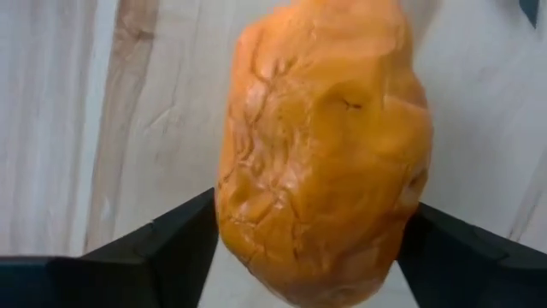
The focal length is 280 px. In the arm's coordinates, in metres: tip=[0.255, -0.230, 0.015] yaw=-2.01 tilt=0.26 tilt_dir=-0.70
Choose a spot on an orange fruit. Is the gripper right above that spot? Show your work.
Orange fruit: at (323, 154)
Going straight down, the gripper lands at: (301, 204)
Gap right in the image ≈ -0.003 m
Gap up in the image ≈ 0.024 m
Image right, in the arm's axes = (cos(yaw), sin(yaw)) = (cos(-2.01), sin(-2.01)) = (-0.425, -0.905)
Image up, in the arm's axes = (-sin(yaw), cos(yaw)) = (0.905, -0.425)
Move = gap right × image right + gap up × image up = -0.003 × (-0.425, -0.905) + 0.024 × (0.905, -0.425) = (0.023, -0.007) m
Target = tip + move = (0.255, -0.230) + (0.023, -0.007) = (0.278, -0.237) m
Distance to move = √(0.023² + (-0.007)²) = 0.024 m
Lined up (within 0.02 m)? 0.024 ≥ 0.02, so no
